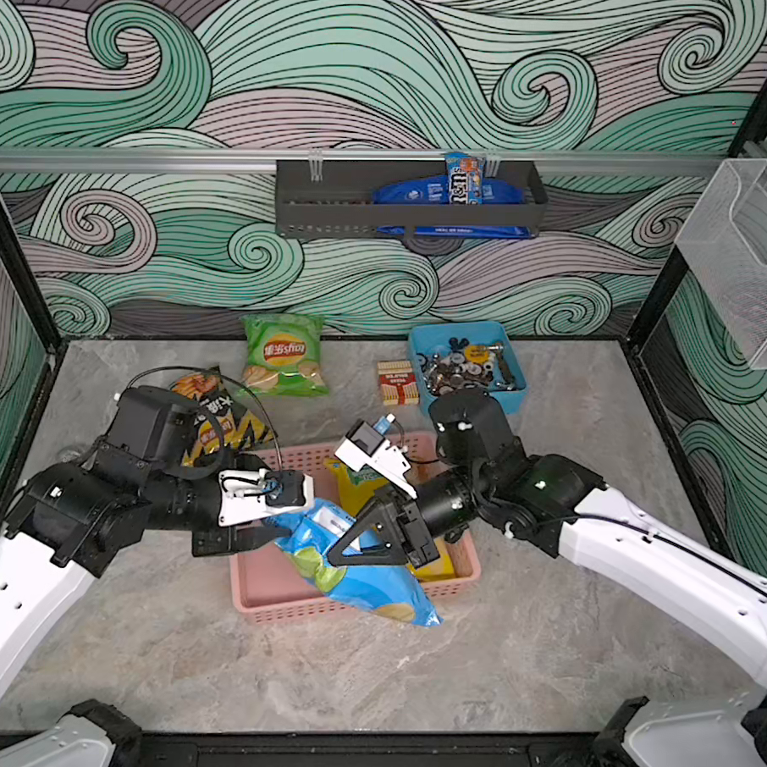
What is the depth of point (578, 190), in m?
1.03
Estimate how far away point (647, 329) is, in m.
1.23
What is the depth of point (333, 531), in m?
0.64
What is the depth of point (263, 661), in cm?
83.9
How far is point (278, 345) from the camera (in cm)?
112.9
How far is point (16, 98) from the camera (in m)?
0.91
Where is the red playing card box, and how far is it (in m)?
(399, 387), 1.135 m
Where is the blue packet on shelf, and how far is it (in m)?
(422, 190), 0.949 m
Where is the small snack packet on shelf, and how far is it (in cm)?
(465, 170), 92.4 cm
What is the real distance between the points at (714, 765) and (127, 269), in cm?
108.5
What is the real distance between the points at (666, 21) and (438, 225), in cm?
39.9
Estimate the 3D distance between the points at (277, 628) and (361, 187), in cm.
67.9
